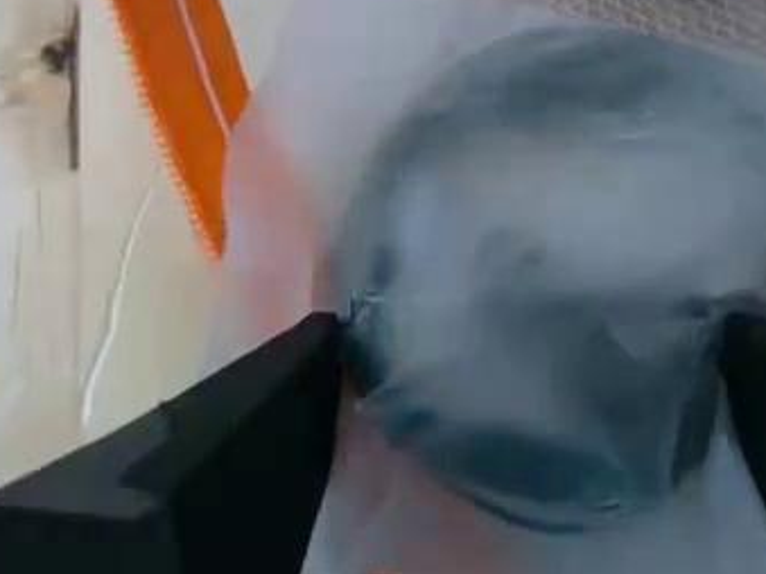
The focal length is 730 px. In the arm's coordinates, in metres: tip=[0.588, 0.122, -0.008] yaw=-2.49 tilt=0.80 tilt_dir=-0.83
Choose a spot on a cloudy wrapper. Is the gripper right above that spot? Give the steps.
Cloudy wrapper: pixel (568, 272)
Where the gripper would land: (542, 352)
Error right in the image ~ 0.004 m
Error up in the image ~ 0.011 m
Image right, in the arm's axes = (cos(yaw), sin(yaw)) = (cos(-2.49), sin(-2.49)) = (-0.795, -0.606)
Image up, in the arm's axes = (-sin(yaw), cos(yaw)) = (0.606, -0.795)
Move = error right * image right + error up * image up = 0.004 * (-0.795, -0.606) + 0.011 * (0.606, -0.795) = (0.003, -0.011) m
Goal = tip + move = (0.588, 0.122) + (0.003, -0.011) = (0.591, 0.111) m
Length of the move = sqrt(0.003**2 + (-0.011)**2) = 0.011 m
Lined up (within 0.02 m)? 0.011 < 0.02, so yes
